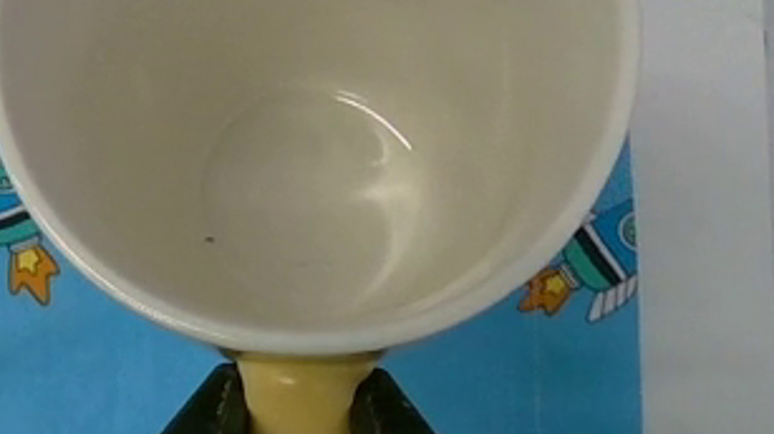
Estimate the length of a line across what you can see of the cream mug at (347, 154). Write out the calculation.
Physical size: about 6.9 cm
Edges: (99, 287), (633, 2)
Size in the image = sqrt((633 - 99)^2 + (287 - 2)^2) = 605 px
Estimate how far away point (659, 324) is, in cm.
26.1
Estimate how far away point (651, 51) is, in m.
0.267
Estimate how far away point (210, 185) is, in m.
0.168
